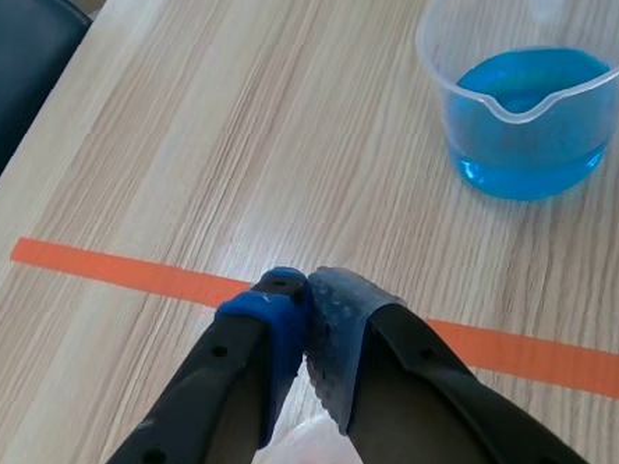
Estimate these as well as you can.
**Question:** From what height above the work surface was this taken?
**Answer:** 26.2 cm

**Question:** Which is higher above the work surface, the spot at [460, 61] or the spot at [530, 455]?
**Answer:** the spot at [530, 455]

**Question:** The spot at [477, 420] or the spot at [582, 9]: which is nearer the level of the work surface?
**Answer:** the spot at [582, 9]

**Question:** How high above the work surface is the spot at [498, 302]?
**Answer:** 0.0 cm

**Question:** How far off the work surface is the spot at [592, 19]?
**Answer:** 5.8 cm

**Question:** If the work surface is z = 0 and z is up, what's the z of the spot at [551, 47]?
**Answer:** 3.9 cm

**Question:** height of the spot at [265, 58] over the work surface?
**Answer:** 0.0 cm

